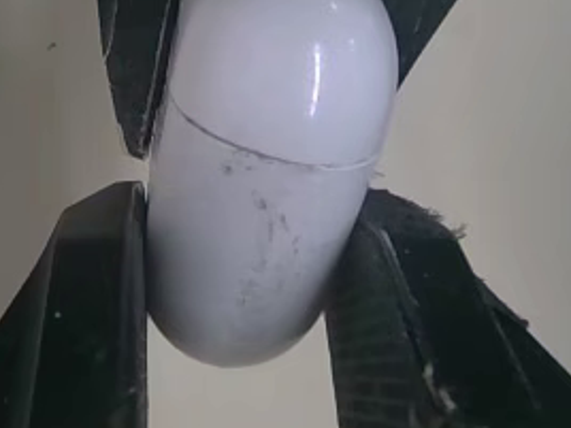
The distance of the glossy white pill-shaped earbud case at (x=269, y=124) from the point at (x=384, y=320) is about 0.7 inches.
The 3D distance between the point at (x=113, y=222) and the point at (x=369, y=388) comes to 1.1 inches.
In this image, the depth of the glossy white pill-shaped earbud case at (x=269, y=124) is roughly 2.8 inches.
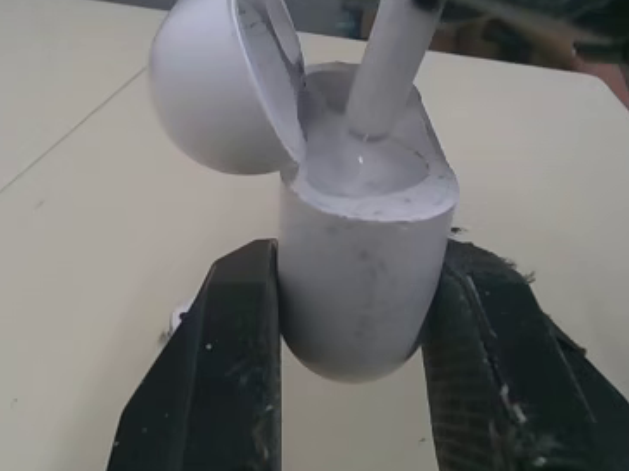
The distance of the point at (x=225, y=294) from the earbud case at (x=363, y=244) is about 0.6 inches.
The 3D distance between the point at (x=425, y=285) and the point at (x=370, y=275) comes to 0.3 inches.
In this image, the depth of the earbud case at (x=363, y=244) is roughly 2.9 inches.
